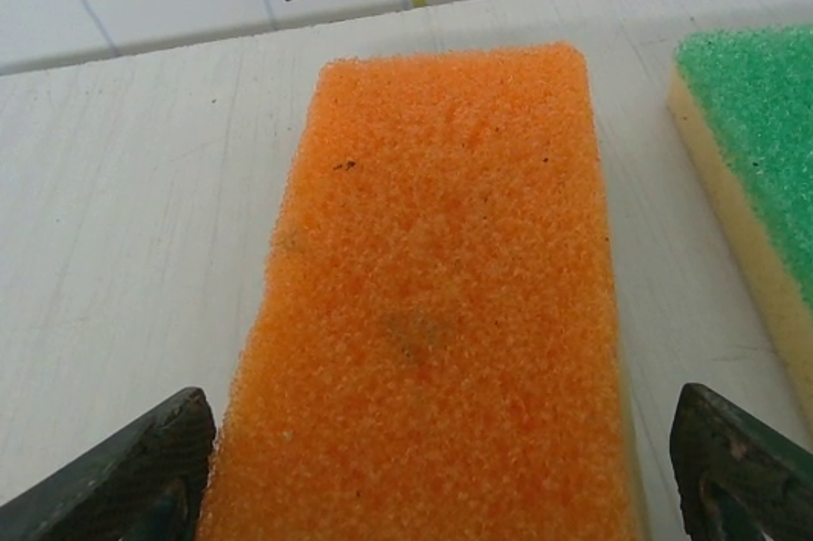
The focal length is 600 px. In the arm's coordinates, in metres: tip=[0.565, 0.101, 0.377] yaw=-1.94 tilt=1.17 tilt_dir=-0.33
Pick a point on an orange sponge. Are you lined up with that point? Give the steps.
Orange sponge: at (432, 276)
Where the gripper would land, going straight down: (442, 418)
Offset right in the image ≈ 0.000 m
Offset up in the image ≈ 0.023 m
Image right, in the arm's axes = (cos(yaw), sin(yaw)) = (cos(-1.94), sin(-1.94)) = (-0.361, -0.933)
Image up, in the arm's axes = (-sin(yaw), cos(yaw)) = (0.933, -0.361)
Move = offset right × image right + offset up × image up = 0.000 × (-0.361, -0.933) + 0.023 × (0.933, -0.361) = (0.021, -0.008) m
Target = tip + move = (0.565, 0.101) + (0.021, -0.008) = (0.586, 0.093) m
Distance to move = √(0.021² + (-0.008)²) = 0.022 m
Lined up (within 0.02 m)? 0.022 ≥ 0.02, so no
